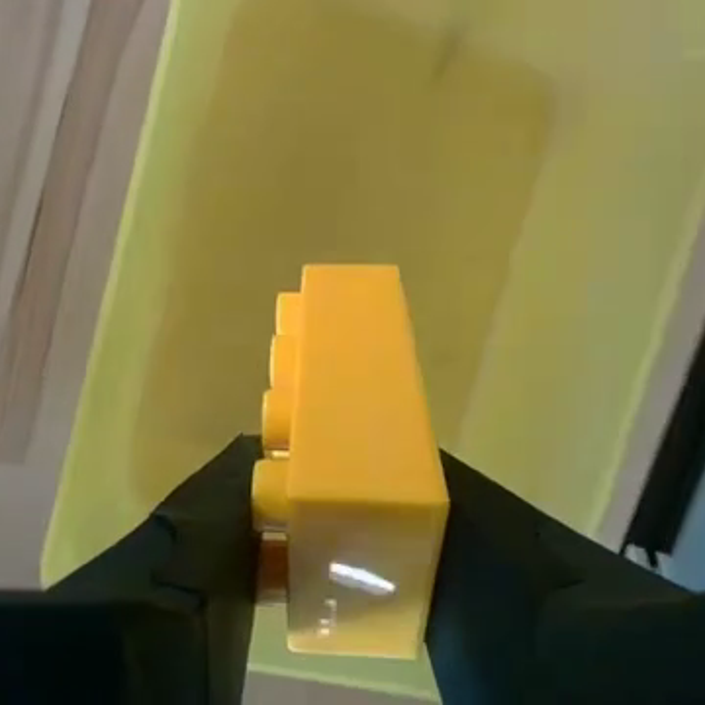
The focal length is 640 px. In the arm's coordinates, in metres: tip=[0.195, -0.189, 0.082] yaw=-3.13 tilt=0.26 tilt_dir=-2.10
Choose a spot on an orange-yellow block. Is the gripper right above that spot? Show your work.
Orange-yellow block: pixel (355, 431)
Going straight down, the gripper lands at: (337, 469)
Error right in the image ≈ -0.003 m
Error up in the image ≈ 0.012 m
Image right, in the arm's axes = (cos(yaw), sin(yaw)) = (cos(-3.13), sin(-3.13)) = (-1.000, -0.012)
Image up, in the arm's axes = (-sin(yaw), cos(yaw)) = (0.012, -1.000)
Move = error right · image right + error up · image up = -0.003 · (-1.000, -0.012) + 0.012 · (0.012, -1.000) = (0.003, -0.012) m
Target = tip + move = (0.195, -0.189) + (0.003, -0.012) = (0.198, -0.201) m
Distance to move = √(0.003² + (-0.012)²) = 0.012 m
Lined up (within 0.02 m)? 0.012 < 0.02, so yes
